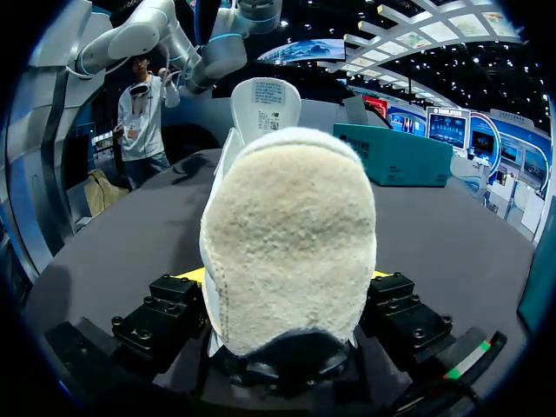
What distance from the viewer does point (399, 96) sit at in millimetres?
4956

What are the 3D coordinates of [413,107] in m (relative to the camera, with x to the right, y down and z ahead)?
(4.795, -3.362, 4.763)

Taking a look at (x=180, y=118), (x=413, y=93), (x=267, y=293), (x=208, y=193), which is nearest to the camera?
(x=267, y=293)

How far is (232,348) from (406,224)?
28.3cm

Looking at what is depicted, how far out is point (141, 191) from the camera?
1.122 ft

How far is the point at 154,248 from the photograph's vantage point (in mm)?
174

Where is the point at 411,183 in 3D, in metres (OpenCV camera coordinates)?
(0.346, -0.043, 0.402)

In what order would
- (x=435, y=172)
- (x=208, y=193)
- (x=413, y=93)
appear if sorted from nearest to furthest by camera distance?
1. (x=208, y=193)
2. (x=435, y=172)
3. (x=413, y=93)

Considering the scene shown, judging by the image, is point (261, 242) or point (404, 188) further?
point (404, 188)

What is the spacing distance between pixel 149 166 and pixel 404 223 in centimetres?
154.0

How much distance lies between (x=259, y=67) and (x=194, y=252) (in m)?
2.768

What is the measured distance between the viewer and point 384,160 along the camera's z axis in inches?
15.01

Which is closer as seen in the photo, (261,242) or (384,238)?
(261,242)

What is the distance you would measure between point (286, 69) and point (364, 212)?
284.5cm

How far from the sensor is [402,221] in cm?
24.4

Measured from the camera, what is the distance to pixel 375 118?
2.498 meters

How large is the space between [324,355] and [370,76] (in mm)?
7028

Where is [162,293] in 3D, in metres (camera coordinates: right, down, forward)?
(-0.053, 0.041, 0.061)

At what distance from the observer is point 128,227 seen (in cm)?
20.7

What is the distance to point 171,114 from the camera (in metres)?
2.114

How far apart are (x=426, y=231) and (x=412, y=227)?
0.084ft

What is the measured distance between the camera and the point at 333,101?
238.8 centimetres

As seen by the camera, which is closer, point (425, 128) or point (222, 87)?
point (222, 87)
